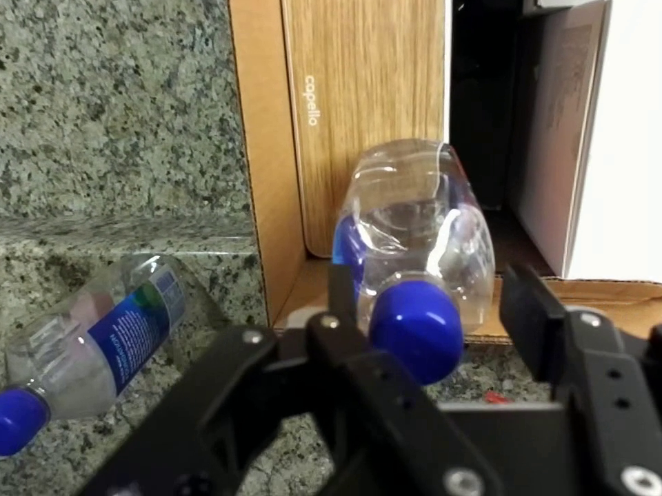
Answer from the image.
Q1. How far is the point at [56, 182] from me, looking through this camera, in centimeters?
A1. About 54 cm from the camera.

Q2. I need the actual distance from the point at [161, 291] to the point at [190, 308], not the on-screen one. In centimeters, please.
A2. About 6 cm apart.

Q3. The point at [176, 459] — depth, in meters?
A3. 0.08 m from the camera.

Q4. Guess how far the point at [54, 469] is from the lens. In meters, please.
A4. Approximately 0.53 m.

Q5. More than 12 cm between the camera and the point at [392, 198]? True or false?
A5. True

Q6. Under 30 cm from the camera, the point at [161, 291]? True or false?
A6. False

